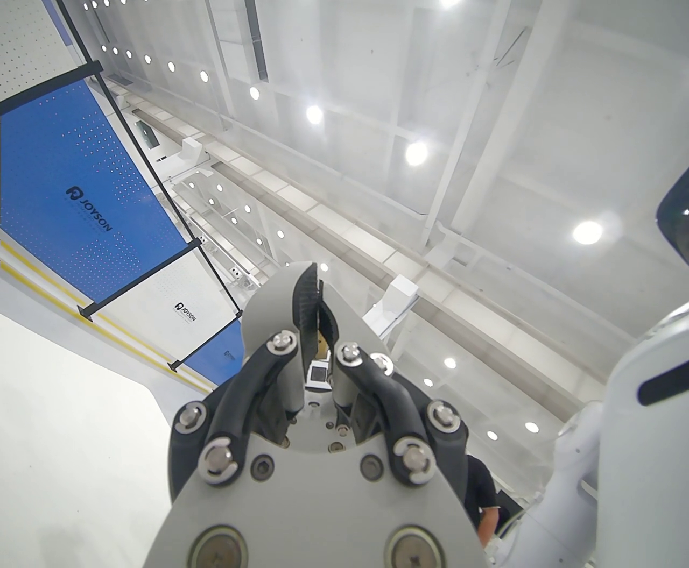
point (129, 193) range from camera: 1.82m
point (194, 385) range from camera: 3.47m
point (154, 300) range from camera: 2.50m
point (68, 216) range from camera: 1.62m
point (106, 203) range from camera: 1.75m
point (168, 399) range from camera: 2.41m
